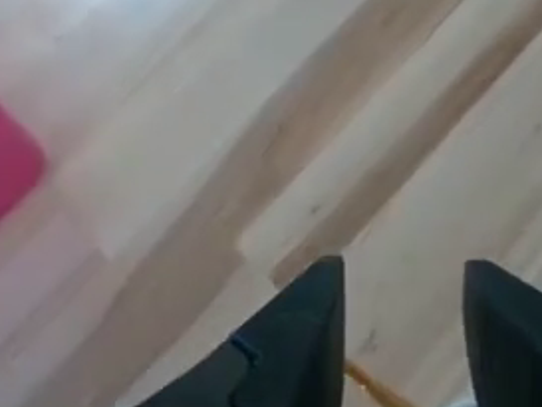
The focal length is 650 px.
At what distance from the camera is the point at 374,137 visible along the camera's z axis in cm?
31.6

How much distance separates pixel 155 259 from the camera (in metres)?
0.325

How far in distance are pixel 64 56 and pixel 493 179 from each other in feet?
0.832

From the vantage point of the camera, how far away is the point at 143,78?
36.6 centimetres

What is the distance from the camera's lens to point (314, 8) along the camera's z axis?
0.353 m

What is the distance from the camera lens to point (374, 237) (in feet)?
0.980

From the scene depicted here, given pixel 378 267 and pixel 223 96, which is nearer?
pixel 378 267

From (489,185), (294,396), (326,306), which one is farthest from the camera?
(489,185)

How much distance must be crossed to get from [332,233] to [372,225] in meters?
0.019

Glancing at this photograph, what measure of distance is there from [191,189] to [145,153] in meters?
0.035

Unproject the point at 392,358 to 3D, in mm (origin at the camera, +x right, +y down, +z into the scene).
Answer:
(53, 67, 278)

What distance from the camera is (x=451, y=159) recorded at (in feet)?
0.988

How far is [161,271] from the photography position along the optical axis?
322 mm

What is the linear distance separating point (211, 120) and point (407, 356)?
15.8 centimetres

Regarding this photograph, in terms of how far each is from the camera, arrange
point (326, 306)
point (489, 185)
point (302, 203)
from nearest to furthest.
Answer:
point (326, 306)
point (489, 185)
point (302, 203)

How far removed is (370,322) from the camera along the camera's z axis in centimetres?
28.6

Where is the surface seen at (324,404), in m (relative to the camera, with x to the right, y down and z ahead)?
(0.007, 0.025, 0.080)

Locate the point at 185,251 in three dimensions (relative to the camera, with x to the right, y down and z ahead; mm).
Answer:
(-41, 23, 322)

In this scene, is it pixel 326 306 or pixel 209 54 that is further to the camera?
pixel 209 54

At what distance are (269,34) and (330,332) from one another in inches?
11.57

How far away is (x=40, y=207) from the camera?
354 millimetres

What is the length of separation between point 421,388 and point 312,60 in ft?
0.575
